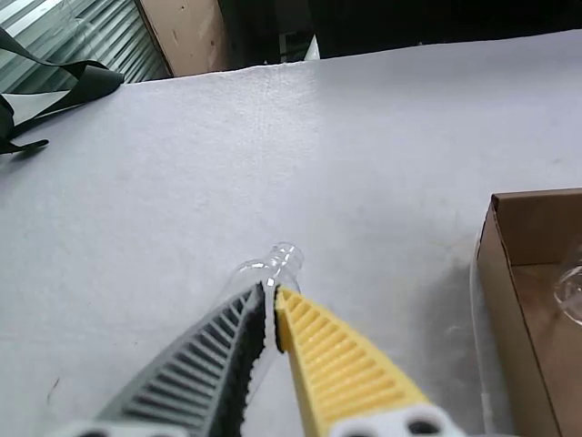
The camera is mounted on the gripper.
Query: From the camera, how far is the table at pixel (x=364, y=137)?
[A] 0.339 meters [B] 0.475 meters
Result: [A]
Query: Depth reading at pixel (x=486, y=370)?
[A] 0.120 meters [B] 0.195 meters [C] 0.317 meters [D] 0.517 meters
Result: [B]
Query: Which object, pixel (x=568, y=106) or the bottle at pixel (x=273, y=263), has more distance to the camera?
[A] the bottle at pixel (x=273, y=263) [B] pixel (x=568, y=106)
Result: [B]
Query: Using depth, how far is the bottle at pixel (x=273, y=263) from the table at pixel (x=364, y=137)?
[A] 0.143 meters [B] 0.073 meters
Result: [A]
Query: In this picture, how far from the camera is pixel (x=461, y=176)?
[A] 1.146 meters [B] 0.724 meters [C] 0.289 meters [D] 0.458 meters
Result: [C]
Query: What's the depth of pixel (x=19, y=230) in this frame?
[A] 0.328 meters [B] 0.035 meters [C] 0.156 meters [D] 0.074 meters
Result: [A]
